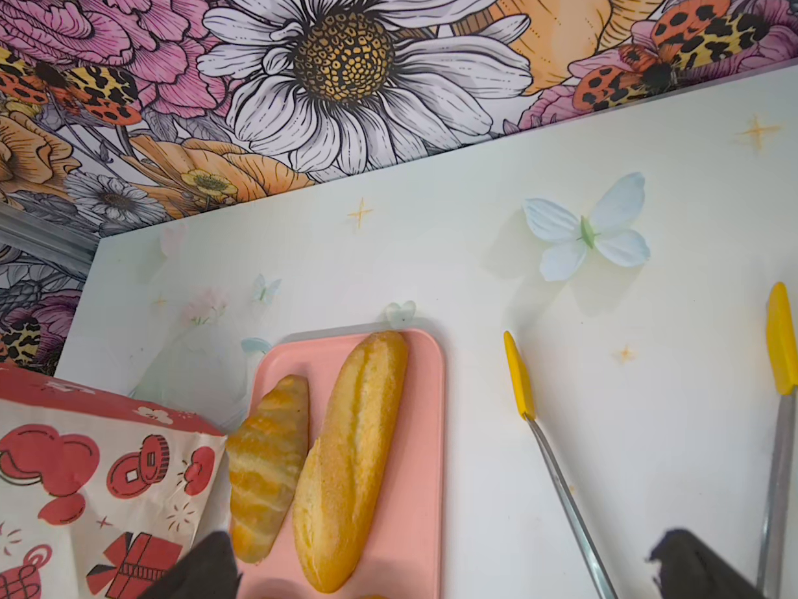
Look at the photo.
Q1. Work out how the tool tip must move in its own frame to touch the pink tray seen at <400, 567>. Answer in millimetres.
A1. left by 39 mm, then down by 246 mm, then forward by 158 mm

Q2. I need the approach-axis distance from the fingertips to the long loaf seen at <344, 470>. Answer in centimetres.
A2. 18.9 cm

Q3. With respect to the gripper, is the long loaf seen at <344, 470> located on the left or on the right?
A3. left

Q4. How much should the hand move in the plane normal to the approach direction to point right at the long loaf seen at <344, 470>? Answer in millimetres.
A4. left by 84 mm, then down by 180 mm

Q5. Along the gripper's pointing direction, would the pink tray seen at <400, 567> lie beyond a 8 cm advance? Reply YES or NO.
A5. YES

